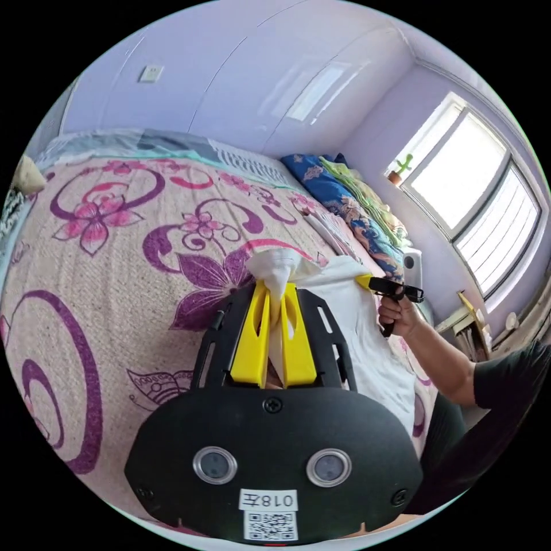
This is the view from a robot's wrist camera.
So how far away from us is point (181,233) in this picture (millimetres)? Maybe 263 mm.
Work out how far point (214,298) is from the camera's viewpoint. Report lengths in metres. Around 0.237 m.
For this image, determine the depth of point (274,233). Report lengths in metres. It's 0.455 m away.
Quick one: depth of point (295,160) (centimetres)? I'd estimate 131.0 cm.
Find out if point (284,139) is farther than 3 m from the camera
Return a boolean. False
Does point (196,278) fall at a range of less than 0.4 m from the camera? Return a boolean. True
